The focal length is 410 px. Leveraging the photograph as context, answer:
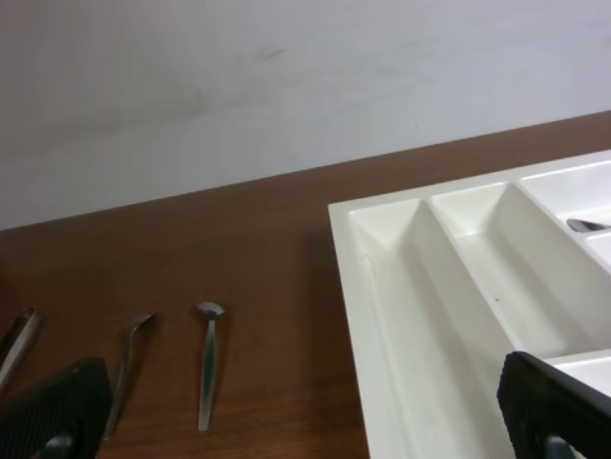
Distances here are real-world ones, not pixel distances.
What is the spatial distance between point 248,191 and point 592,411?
558 millimetres

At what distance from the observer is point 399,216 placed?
0.402 m

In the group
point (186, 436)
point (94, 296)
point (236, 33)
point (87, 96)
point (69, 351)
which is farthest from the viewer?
point (87, 96)

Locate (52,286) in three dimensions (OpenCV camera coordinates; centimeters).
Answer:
(-29.9, 6.7, 48.8)

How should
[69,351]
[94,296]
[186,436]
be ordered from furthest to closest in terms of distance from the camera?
[94,296] → [69,351] → [186,436]

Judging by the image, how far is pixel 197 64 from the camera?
0.549 m

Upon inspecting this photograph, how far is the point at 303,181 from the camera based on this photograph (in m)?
0.595

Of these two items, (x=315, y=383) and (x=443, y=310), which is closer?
(x=315, y=383)

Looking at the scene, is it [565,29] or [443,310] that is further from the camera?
[565,29]

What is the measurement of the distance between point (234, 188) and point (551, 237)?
429mm

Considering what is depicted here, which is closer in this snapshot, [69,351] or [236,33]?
[69,351]

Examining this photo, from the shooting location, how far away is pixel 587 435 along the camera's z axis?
0.219 feet

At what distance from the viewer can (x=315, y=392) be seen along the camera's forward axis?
0.292 metres

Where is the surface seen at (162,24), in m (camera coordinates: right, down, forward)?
(-0.183, -0.261, 0.526)

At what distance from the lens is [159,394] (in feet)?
1.043

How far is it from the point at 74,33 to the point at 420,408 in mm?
587

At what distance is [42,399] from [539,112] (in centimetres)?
67.3

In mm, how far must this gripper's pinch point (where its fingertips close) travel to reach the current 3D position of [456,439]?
200

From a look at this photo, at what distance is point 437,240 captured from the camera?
0.365m

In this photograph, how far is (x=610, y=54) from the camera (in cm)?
55.1

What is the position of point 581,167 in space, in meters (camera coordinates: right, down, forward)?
(0.256, -0.057, 0.379)

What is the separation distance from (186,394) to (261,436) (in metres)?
0.075

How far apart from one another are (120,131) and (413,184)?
41.6 cm

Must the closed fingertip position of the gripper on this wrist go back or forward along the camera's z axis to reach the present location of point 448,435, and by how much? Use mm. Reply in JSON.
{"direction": "forward", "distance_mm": 155}

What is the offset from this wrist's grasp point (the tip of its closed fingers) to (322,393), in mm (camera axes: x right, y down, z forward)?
(12, 81, 194)

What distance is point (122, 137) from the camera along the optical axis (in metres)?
0.596

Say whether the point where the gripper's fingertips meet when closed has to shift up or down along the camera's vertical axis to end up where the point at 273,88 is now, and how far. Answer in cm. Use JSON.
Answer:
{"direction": "up", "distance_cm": 22.6}
